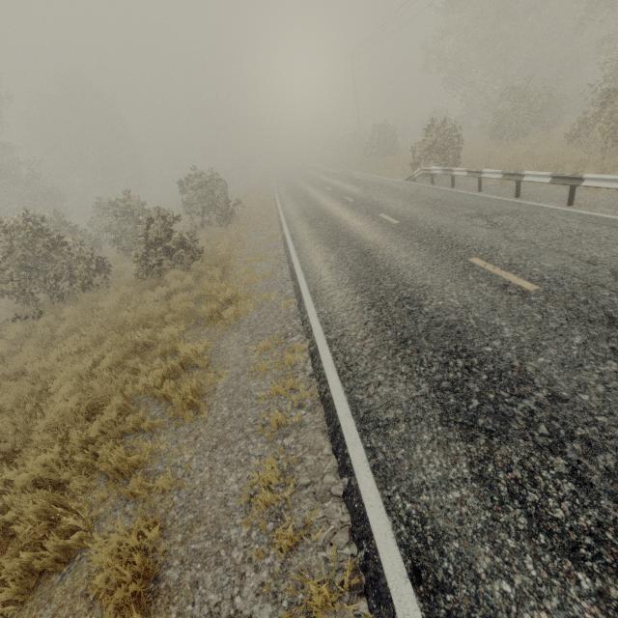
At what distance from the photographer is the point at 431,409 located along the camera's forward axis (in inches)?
142

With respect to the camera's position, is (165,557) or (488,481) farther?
(165,557)

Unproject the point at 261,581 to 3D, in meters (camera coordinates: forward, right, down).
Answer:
(2.73, -0.42, 2.41)

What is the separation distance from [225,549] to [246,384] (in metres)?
2.44

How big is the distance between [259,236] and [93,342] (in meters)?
8.82

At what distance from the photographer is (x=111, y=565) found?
108 inches

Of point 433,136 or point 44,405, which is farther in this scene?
point 433,136

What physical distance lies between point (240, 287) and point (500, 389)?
24.2 ft

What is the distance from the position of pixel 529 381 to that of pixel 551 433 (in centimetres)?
70

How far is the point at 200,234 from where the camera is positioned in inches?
714

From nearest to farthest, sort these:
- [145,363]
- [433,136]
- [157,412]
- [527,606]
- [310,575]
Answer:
[527,606] → [310,575] → [157,412] → [145,363] → [433,136]

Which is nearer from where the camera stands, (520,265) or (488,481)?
(488,481)

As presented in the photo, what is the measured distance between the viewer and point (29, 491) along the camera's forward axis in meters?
4.28

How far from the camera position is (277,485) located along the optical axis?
3490 millimetres

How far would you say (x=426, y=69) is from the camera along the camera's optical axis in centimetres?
2995

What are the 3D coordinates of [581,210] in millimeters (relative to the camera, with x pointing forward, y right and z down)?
(7840, 6921, -2487)

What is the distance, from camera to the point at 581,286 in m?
4.88

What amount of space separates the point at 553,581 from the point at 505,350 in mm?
2537

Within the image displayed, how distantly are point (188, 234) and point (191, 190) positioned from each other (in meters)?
7.08

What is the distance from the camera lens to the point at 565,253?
5.93m

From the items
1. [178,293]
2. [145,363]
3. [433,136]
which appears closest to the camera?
[145,363]

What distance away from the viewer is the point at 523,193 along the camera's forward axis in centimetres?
1080
